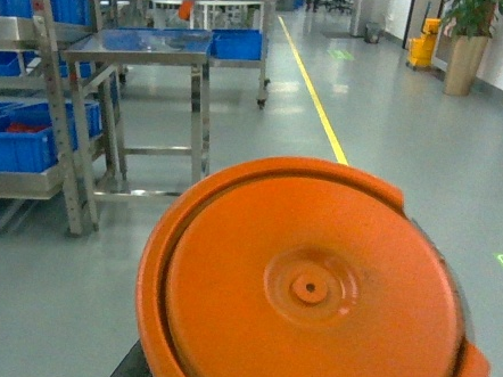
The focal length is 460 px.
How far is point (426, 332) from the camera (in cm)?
6.5
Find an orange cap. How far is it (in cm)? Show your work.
Pixel: (305, 318)
Opposite edges: (152, 374), (449, 274)
Size in the image = √((449 - 152)² + (374 - 274)²) = 313 px
Real size ≈ 4.5 cm
Distance from the camera = focal length · real size / size in the image = 460 · 4.5 / 313 = 6.6 cm
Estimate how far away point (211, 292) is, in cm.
6.6
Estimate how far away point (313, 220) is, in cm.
6.8
